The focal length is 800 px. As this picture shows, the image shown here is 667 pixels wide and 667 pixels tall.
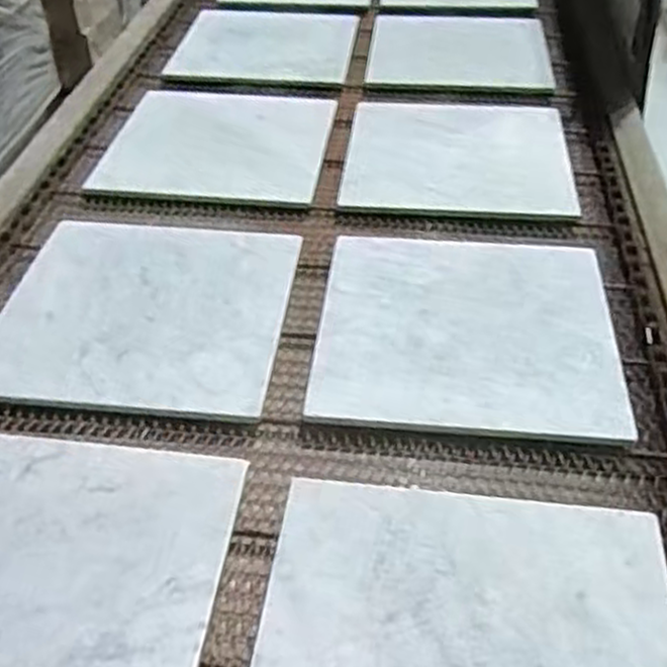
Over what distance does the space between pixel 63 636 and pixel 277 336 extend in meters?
0.36

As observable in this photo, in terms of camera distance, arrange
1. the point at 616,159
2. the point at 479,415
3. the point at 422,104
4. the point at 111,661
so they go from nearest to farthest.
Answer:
the point at 111,661, the point at 479,415, the point at 616,159, the point at 422,104

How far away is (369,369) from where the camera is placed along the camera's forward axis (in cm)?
77.7

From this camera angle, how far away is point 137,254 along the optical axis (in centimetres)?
93.6

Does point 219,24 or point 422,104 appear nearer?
point 422,104

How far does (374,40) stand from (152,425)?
3.001ft

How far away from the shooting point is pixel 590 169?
108.0cm

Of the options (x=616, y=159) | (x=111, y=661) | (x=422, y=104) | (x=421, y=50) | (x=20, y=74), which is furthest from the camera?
(x=20, y=74)

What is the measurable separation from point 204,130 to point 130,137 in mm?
106

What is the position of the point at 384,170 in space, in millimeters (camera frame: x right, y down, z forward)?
(68, -218, 1073)

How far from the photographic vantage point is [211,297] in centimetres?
87.7

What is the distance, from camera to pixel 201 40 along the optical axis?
1.41 metres

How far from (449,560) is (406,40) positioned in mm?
1034

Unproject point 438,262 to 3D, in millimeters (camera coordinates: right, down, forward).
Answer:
(119, -81, 914)

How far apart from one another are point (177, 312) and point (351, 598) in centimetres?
38.3

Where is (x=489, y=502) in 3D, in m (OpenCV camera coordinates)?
(0.130, 0.141, 0.666)

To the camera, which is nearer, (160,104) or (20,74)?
(160,104)

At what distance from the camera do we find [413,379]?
0.77 meters

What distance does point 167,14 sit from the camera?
4.925ft

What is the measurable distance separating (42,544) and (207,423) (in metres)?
0.18

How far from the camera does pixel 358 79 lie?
130.3 cm

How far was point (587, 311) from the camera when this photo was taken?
0.84 meters

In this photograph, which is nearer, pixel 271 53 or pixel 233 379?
pixel 233 379
